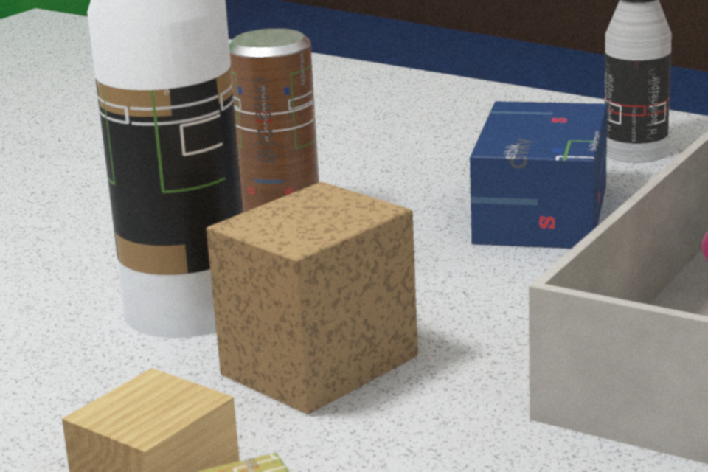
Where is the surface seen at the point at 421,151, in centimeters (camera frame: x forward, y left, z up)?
(116.1, -5.1, 6.4)

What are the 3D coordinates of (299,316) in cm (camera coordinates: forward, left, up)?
(77.9, 2.8, -4.0)

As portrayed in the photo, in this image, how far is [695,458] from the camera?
74.0cm

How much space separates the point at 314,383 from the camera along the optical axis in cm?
79.8

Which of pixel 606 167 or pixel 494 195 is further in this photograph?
pixel 606 167

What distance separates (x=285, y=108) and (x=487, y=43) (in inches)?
116.97

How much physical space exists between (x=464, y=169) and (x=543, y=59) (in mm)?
2673

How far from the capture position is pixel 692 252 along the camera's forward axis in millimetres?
947

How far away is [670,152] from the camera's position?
113.2 cm

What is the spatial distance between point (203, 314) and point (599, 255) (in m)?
0.23

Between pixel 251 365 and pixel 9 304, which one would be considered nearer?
pixel 251 365

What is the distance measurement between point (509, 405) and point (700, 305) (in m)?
0.16

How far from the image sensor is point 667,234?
90.2cm

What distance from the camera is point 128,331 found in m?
0.90

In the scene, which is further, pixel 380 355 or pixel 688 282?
pixel 688 282

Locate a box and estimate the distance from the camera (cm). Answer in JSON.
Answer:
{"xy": [538, 174], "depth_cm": 96.4}

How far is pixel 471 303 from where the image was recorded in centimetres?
91.4

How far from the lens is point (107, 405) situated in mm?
724
